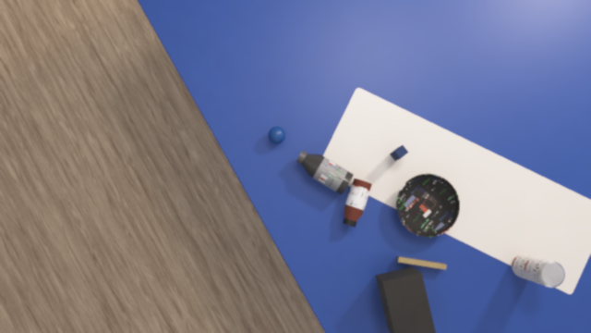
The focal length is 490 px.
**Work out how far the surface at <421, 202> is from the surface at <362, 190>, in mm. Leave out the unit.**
146

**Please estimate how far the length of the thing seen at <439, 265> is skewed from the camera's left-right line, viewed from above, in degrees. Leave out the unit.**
9

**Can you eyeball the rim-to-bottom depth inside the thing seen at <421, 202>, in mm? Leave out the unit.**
31

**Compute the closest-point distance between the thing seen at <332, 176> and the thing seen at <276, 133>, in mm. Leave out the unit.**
49

